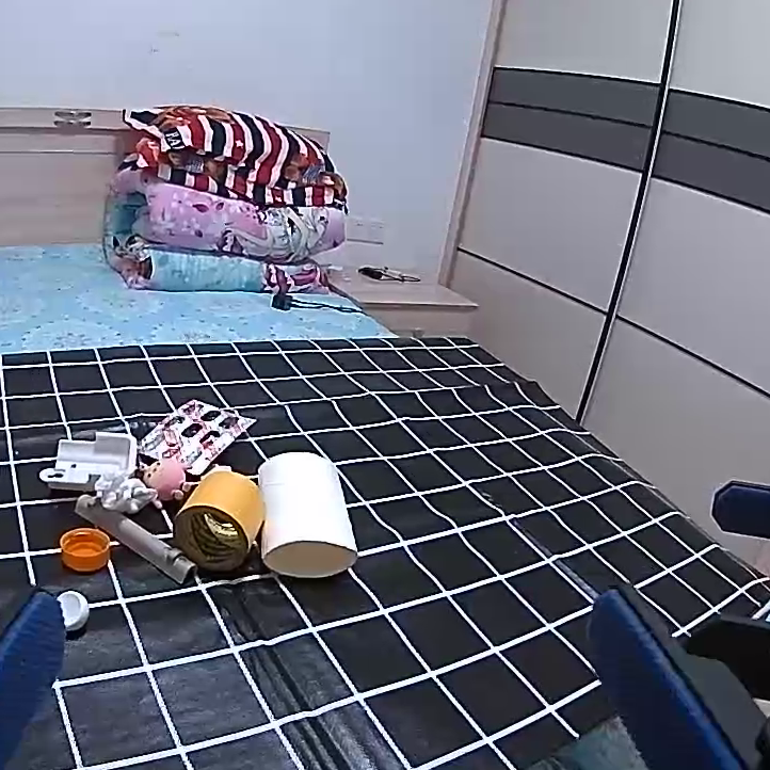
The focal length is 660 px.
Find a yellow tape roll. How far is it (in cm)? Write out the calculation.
Pixel: (219, 522)
Edges: (194, 561), (250, 478)
Size in pixels = sqrt((250 - 194)**2 + (561 - 478)**2) = 100 px
Actual size ~ 6.0 cm
Depth = focal length * actual size / size in pixels = 660 * 6.0 / 100 = 39.6 cm
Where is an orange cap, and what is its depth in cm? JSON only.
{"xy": [83, 546], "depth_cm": 37.0}
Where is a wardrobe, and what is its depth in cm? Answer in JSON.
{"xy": [670, 242], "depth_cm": 177.8}
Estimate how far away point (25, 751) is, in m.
0.24
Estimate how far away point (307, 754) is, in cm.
27.7
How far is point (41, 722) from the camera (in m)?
0.26
